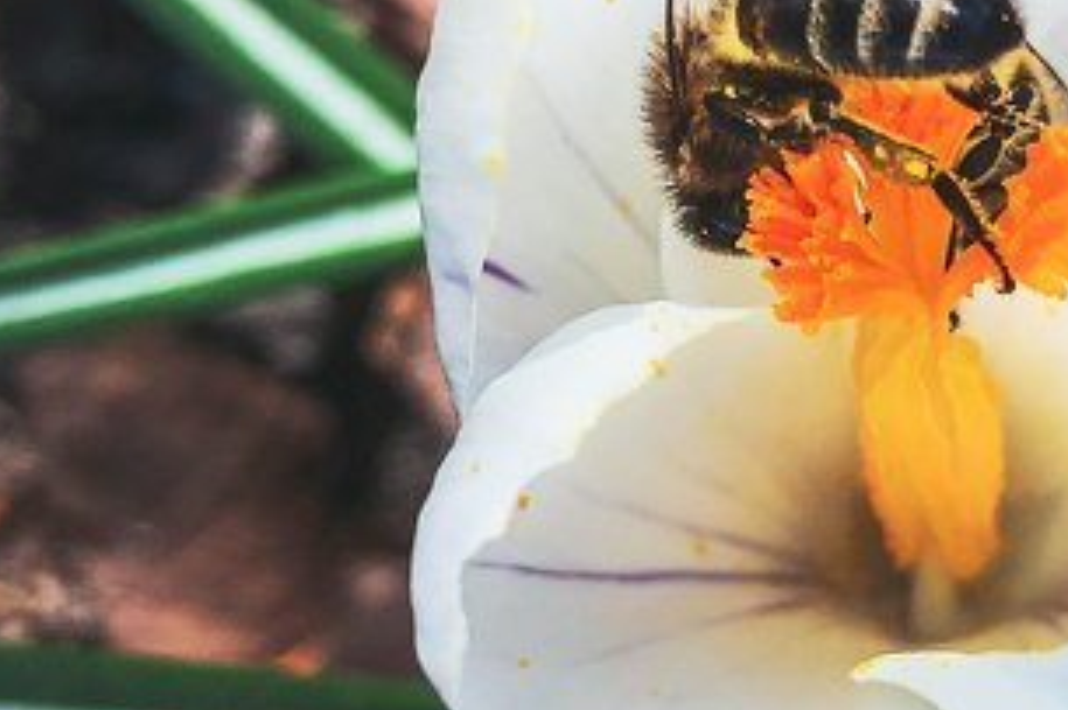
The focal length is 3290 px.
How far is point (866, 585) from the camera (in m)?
0.103
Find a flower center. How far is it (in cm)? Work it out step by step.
Position in the image: (919, 292)
Edge pixels: (926, 627), (933, 82)
Span in pixels = sqrt((933 - 926)**2 + (627 - 82)**2) = 545 px
Real span ~ 1.5 cm
Distance = focal length * real span / span in pixels = 3290 * 1.5 / 545 = 9.1 cm
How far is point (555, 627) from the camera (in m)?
0.092
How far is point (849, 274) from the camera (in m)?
0.092
